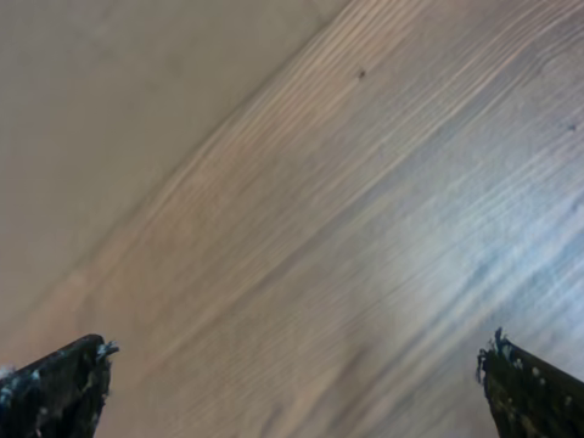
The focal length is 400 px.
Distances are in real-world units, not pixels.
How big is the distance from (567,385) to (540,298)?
0.619ft

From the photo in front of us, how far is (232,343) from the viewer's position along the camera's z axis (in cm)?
32.9

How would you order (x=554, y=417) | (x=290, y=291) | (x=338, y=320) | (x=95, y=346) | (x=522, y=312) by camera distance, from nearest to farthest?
(x=554, y=417), (x=95, y=346), (x=522, y=312), (x=338, y=320), (x=290, y=291)

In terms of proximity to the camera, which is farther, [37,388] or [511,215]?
[511,215]

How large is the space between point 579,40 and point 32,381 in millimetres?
333

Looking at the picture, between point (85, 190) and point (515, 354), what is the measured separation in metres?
0.400

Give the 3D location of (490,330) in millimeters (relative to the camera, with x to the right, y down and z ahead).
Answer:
(122, 68, 238)

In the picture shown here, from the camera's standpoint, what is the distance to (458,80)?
289 mm

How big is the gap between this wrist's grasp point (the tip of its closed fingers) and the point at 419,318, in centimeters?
18.9

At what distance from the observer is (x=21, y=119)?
1.023 feet

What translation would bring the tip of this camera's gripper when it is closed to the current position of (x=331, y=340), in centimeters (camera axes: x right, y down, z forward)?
(2.8, 5.4, 19.2)

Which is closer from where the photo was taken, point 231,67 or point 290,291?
point 290,291

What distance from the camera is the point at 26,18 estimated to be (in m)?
0.265

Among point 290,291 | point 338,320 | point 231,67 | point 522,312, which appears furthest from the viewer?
point 231,67

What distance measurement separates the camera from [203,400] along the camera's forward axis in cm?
33.0

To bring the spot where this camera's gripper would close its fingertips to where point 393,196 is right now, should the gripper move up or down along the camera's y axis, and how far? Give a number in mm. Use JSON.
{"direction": "up", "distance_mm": 50}

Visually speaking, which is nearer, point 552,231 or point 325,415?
point 552,231

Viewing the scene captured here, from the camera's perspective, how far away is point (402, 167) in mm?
294

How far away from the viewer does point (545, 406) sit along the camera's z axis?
0.236ft

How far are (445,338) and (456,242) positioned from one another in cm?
6.3

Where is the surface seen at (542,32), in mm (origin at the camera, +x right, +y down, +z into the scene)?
(173, -129, 267)

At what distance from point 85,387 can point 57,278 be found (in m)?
0.442

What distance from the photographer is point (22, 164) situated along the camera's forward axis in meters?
0.340

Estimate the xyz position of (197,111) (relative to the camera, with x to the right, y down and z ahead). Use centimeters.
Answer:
(-9.0, -10.3, 38.0)

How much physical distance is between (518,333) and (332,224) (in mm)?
146

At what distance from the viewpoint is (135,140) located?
1.220 feet

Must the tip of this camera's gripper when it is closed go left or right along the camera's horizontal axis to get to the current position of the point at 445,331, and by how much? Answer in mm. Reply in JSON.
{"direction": "right", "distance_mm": 98}
